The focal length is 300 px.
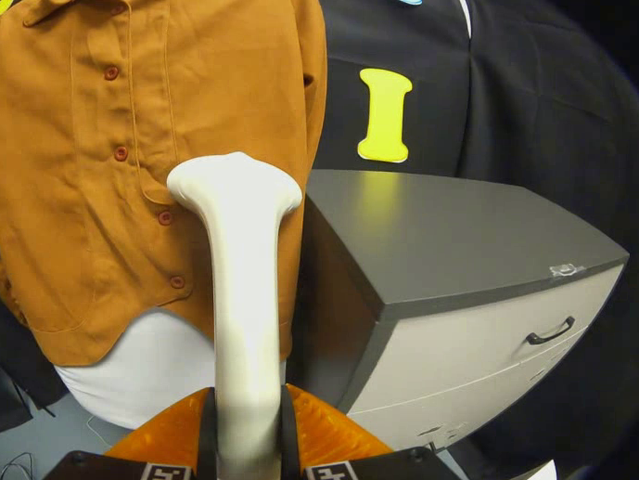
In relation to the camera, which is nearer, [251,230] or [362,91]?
[251,230]

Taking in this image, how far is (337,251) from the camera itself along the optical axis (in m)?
0.245

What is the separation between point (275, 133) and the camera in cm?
27.3

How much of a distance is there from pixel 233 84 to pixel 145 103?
3.34 inches

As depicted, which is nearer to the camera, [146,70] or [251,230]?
[251,230]

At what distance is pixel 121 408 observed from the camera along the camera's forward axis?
328 mm

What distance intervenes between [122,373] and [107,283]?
0.545 feet

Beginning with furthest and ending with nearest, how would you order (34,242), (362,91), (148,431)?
(362,91)
(34,242)
(148,431)

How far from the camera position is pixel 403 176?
45.2 centimetres

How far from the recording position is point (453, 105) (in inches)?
33.71

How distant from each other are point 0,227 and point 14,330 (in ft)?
3.151

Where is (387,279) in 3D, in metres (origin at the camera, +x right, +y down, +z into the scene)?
(0.043, 0.027, 0.185)

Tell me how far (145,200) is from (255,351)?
0.720 ft

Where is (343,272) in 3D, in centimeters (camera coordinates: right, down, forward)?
(1.9, 2.8, 22.8)

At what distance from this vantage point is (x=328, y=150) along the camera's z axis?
784 mm

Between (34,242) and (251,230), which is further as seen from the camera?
(34,242)

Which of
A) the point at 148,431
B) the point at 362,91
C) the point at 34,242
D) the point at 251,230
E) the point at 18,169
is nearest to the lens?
the point at 148,431

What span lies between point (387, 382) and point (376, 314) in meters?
0.093

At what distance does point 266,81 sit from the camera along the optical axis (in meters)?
0.252

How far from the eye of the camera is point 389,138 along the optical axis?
833 millimetres

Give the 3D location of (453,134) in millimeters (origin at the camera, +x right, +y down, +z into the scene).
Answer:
(481, -415, 916)

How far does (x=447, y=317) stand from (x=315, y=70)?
28.7cm

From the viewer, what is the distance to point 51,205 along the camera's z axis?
21.8cm
